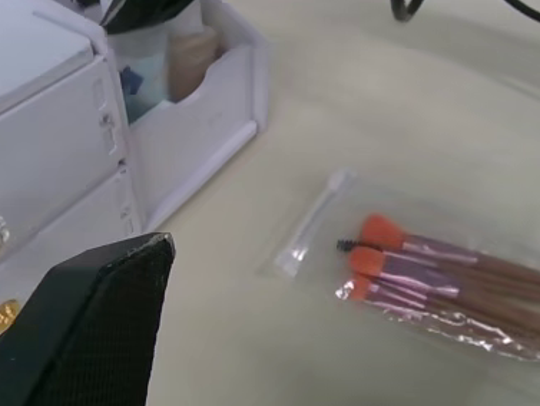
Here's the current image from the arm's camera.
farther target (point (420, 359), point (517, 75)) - Point (517, 75)
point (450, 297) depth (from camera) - 271 mm
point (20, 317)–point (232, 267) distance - 224 mm
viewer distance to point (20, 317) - 68 mm
